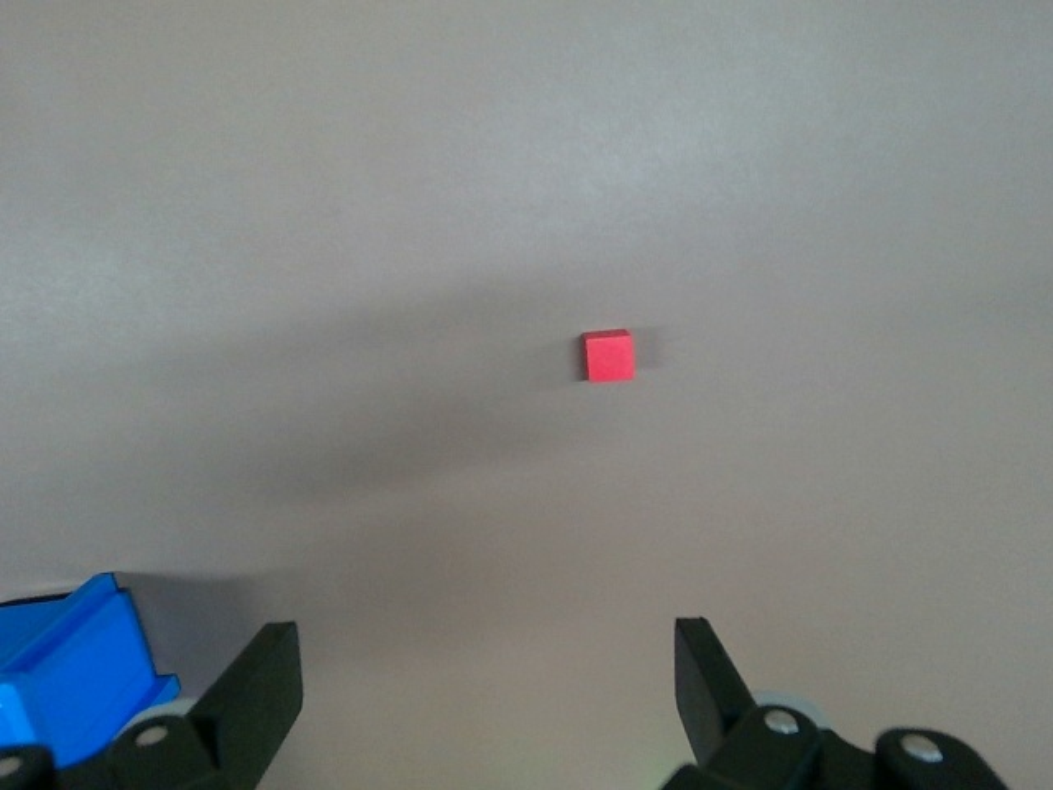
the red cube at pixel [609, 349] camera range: 50 cm.
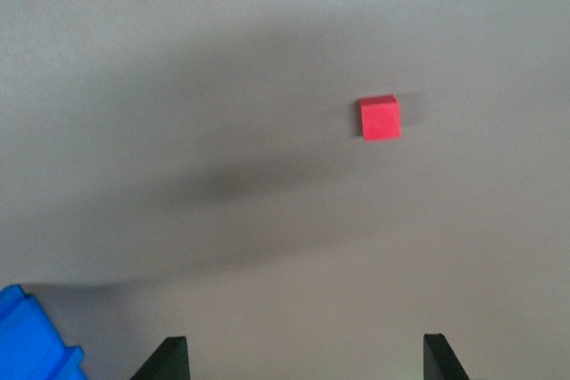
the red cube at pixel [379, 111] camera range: 38 cm.
